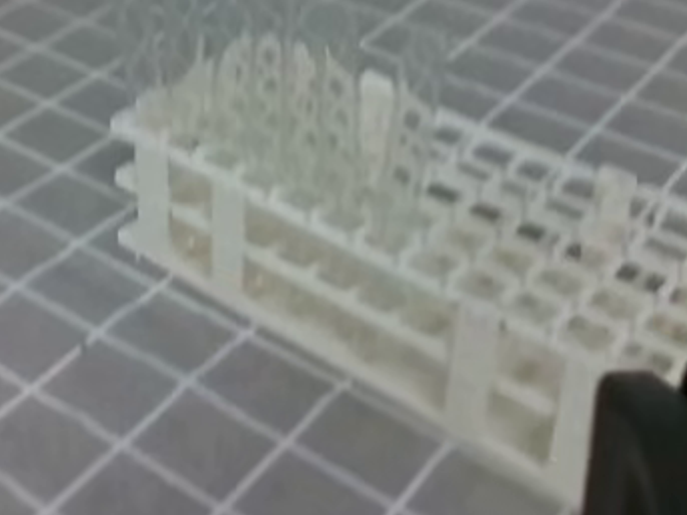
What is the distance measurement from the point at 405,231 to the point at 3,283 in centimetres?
17.8

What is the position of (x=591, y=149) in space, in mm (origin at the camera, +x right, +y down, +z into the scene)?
(121, -54, 617)

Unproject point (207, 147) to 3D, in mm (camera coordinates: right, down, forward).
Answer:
(-54, -44, 484)

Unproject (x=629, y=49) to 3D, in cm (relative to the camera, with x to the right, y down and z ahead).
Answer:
(15.8, -11.6, 69.6)

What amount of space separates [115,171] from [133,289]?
86mm

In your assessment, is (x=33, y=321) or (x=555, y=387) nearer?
(x=555, y=387)

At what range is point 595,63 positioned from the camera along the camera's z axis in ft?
2.238

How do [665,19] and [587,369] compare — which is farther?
[665,19]

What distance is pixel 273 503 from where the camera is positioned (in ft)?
1.422

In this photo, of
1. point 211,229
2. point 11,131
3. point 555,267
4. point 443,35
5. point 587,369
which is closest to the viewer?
point 587,369

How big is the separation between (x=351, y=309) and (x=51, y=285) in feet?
0.446

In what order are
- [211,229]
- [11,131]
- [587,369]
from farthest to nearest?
1. [11,131]
2. [211,229]
3. [587,369]

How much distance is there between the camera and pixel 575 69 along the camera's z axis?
675 millimetres

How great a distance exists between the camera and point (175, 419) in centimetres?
45.9

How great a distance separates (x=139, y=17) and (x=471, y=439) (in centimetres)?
34.4

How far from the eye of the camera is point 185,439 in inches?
17.79

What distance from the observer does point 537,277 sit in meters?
0.442

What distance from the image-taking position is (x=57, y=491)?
42.8cm

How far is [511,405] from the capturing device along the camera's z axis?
1.465 feet

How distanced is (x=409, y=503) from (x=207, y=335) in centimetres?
11.1

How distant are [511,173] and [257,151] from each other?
0.101 metres

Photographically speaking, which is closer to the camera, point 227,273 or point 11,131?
point 227,273

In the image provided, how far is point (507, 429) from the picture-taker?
1.478 feet
